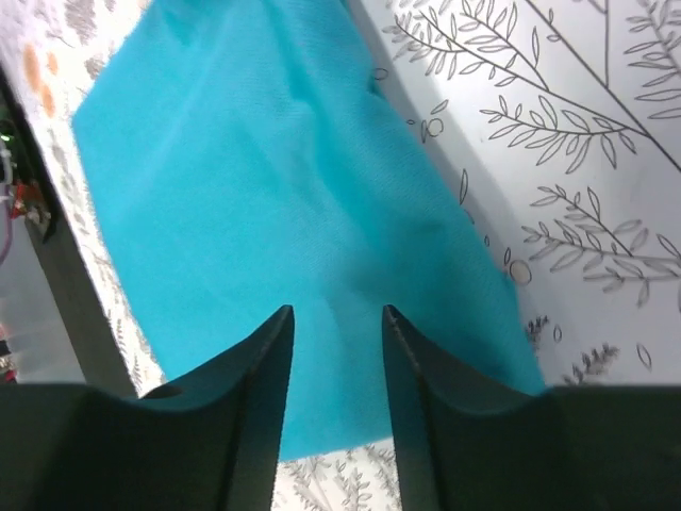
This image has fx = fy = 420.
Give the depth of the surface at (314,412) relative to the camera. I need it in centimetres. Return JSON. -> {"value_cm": 18.4}
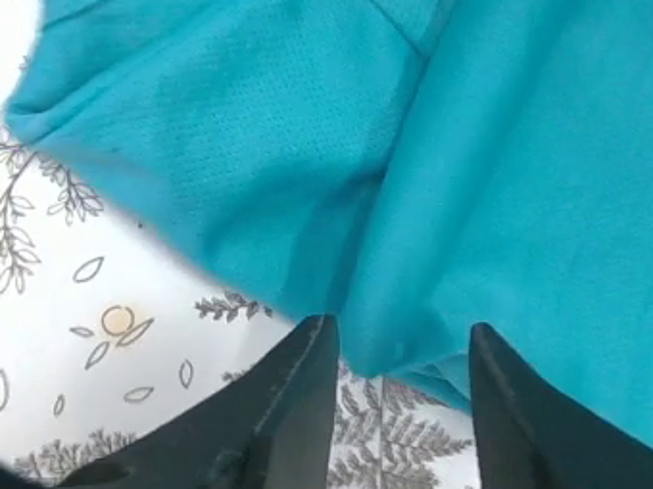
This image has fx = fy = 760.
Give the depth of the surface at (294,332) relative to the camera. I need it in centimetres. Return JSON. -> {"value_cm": 13.7}
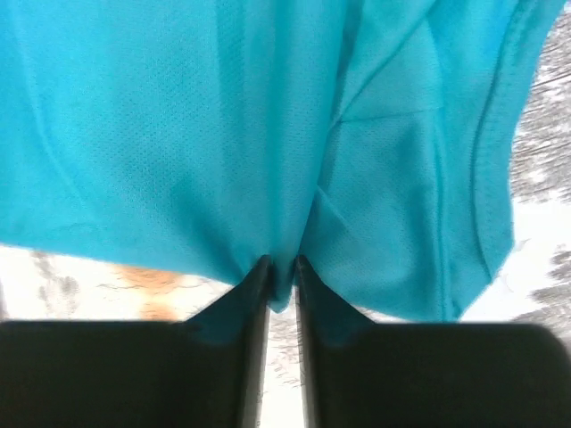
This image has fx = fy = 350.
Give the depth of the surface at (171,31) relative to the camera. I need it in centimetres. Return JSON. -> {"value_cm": 13.9}
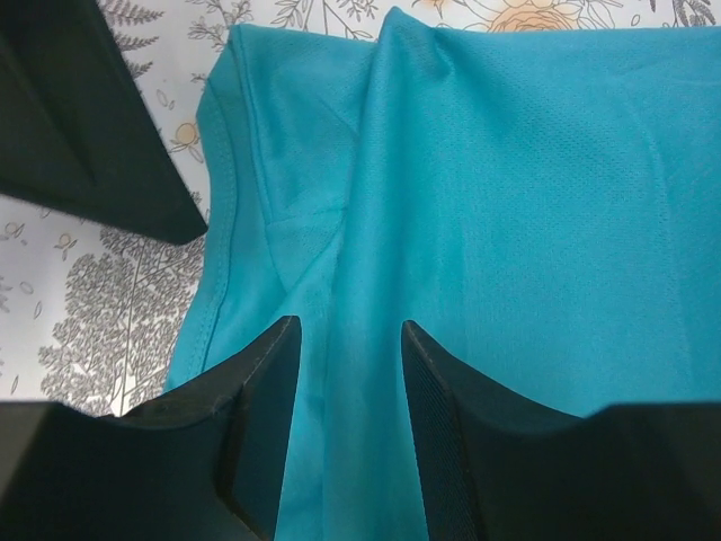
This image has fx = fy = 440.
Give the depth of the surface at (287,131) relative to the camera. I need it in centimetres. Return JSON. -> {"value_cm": 19.3}
